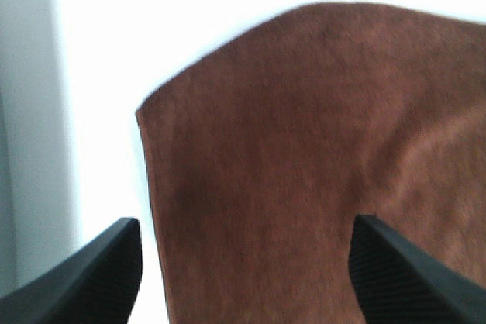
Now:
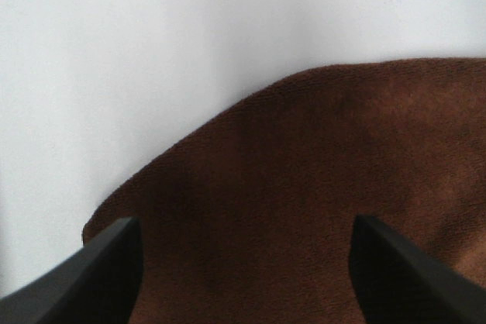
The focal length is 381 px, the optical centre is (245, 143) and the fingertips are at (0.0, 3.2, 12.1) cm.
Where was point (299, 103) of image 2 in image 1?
[293, 31]
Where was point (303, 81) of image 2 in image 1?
[296, 14]
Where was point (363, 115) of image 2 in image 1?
[339, 44]
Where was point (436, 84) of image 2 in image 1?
[392, 21]
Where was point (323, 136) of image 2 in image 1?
[310, 60]
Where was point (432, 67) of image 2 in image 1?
[389, 9]
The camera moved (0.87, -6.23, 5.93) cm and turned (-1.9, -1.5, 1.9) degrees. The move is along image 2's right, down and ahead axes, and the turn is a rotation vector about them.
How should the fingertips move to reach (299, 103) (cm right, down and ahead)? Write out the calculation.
Match in image 1: (293, 31)
Lens distortion: small
Corrected for the turn = (293, 31) rotated by (1.9, 1.5, -1.9) degrees = (300, 15)
Disparity in y = 15 - 103 = -88 px
Pixels from centre = 15 - 143 = -128 px
Depth = (focal length × move down - pixels from centre × move ahead) / disparity = (381 × (-6.23) - (-128) × 5.93) / (-88) = (-2373.63 - (-759.04)) / (-88) = -1614.59 / (-88) = 18.3 cm
Right of the camera = (x - centre x) × depth / focal length = (299 - 245) × 18.3 / 381 = 2.6 cm
Down from the camera = (y - centre y) × depth / focal length = (103 - 143) × 18.3 / 381 = -1.9 cm
Offset = (right, down, depth) - fingertips = (2.6, -1.9, 18.3) - (0.0, 3.2, 12.1) = (2.6, -5.1, 6.2) cm
Between the fingers? no
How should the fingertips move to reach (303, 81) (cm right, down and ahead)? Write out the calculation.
Match in image 1: (296, 14)
Lens distortion: small
Corrected for the turn = (296, 14) rotated by (1.9, 1.5, -1.9) degrees = (302, -3)
Disparity in y = -3 - 81 = -84 px
Pixels from centre = -3 - 143 = -146 px
Depth = (focal length × move down - pixels from centre × move ahead) / disparity = (381 × (-6.23) - (-146) × 5.93) / (-84) = (-2373.63 - (-865.78)) / (-84) = -1507.85 / (-84) = 18.0 cm
Right of the camera = (x - centre x) × depth / focal length = (303 - 245) × 18.0 / 381 = 2.7 cm
Down from the camera = (y - centre y) × depth / focal length = (81 - 143) × 18.0 / 381 = -2.9 cm
Offset = (right, down, depth) - fingertips = (2.7, -2.9, 18.0) - (0.0, 3.2, 12.1) = (2.7, -6.1, 5.9) cm
Between the fingers? no
